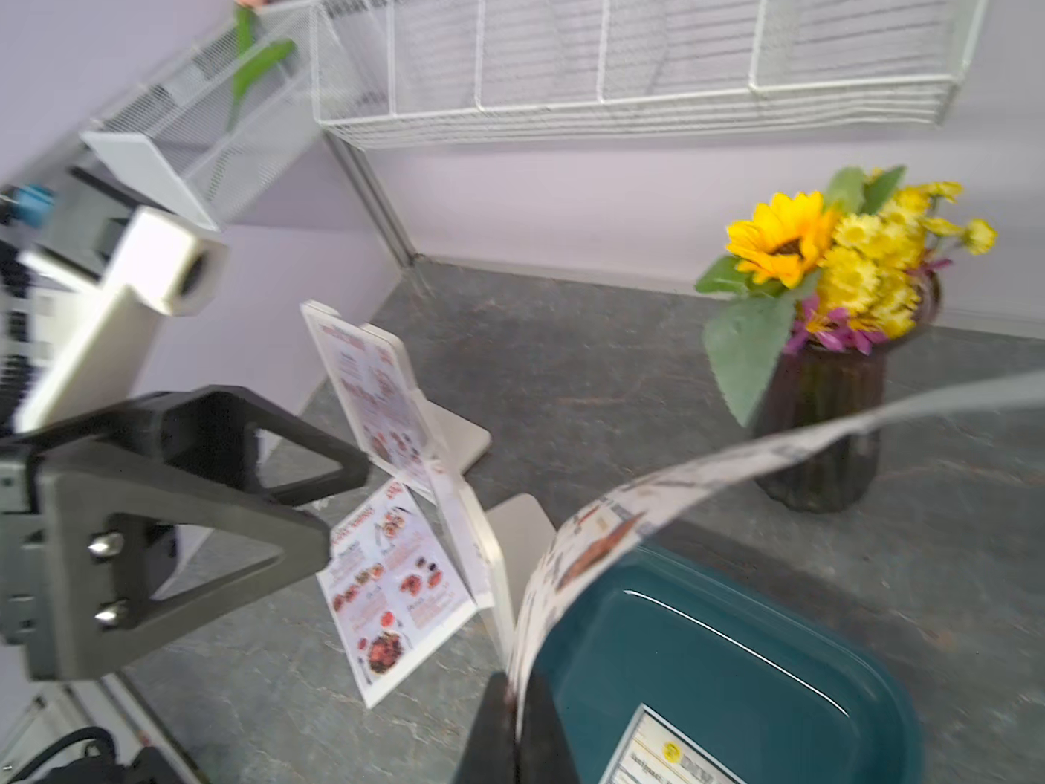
<question>Placing cropped thumbnails of the DIM SUM INN menu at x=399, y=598 and the sunflower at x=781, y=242 side by side in their original left-to-right order, which would be at the left end, the DIM SUM INN menu or the sunflower?
A: the sunflower B: the DIM SUM INN menu</question>
<answer>B</answer>
<question>If you counted objects on each side of the photo's vertical midline, which side's count, left or right, would include the sunflower?
A: right B: left</question>
<answer>A</answer>
<question>Which is nearer to bumping into the top border of the picture: the DIM SUM INN menu or the sunflower?
A: the sunflower B: the DIM SUM INN menu</question>
<answer>A</answer>
